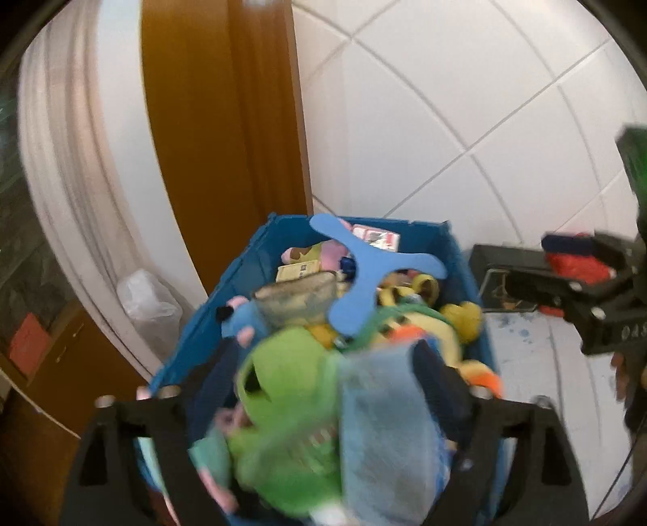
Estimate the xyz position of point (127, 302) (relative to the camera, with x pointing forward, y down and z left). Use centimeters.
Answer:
(85.0, 12.7, 86.9)

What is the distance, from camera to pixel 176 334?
1047 mm

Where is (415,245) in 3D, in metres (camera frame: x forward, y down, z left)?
(0.528, -0.062, -0.208)

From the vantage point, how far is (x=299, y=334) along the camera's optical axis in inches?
9.46

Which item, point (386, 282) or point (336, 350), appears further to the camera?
point (386, 282)

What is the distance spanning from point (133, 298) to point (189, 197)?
2.037 feet

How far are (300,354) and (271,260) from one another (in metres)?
0.34

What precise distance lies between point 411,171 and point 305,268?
0.39 metres

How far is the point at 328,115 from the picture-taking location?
21.44 inches

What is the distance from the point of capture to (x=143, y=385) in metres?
1.08

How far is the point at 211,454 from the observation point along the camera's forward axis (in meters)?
0.16

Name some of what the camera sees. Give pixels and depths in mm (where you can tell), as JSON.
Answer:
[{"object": "pale blue cloth", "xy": [384, 428]}, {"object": "green plush", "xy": [282, 408], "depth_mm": 179}]

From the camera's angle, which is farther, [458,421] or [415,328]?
[415,328]

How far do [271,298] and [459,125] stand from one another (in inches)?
23.88

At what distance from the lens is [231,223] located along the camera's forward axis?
0.64m

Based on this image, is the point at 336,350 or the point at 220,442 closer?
the point at 220,442

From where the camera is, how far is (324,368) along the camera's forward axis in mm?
200

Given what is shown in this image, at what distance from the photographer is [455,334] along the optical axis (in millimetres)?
235
